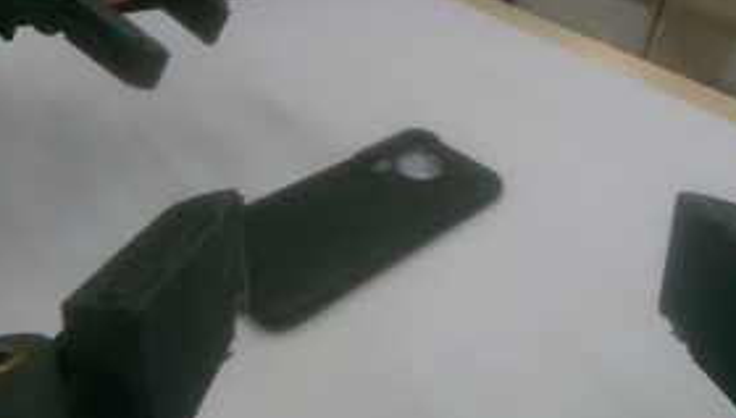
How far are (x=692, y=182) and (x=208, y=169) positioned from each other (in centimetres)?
29.8

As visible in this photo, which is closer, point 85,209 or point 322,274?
point 322,274

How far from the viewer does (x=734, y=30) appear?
4.870 feet

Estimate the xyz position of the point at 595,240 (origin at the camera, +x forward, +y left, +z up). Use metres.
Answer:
(0.300, -0.122, -0.017)

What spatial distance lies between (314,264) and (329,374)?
5.7 centimetres

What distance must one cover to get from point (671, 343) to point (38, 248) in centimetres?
29.7

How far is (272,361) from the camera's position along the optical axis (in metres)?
0.236

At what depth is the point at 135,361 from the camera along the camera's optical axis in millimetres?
65

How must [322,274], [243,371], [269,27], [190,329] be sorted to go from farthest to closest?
[269,27] > [322,274] > [243,371] > [190,329]

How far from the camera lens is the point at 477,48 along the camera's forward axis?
50.0 centimetres

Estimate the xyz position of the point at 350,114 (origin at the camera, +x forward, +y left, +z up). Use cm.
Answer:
(39.9, 1.1, 6.6)

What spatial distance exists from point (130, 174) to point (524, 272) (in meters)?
0.225

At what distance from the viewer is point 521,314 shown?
10.19 inches

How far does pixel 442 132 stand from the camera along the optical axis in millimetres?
384

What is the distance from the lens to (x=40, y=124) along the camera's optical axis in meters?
0.373

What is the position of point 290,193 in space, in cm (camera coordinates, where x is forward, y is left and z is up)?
(31.4, 4.1, 0.9)

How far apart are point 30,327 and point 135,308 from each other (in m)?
0.220

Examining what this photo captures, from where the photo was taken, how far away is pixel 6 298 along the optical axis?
0.259m

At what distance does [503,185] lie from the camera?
339 mm

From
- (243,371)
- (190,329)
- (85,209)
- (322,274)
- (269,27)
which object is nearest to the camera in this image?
(190,329)

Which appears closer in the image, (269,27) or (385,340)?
(385,340)

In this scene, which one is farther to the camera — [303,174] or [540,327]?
[303,174]

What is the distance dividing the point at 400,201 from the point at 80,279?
15.8cm
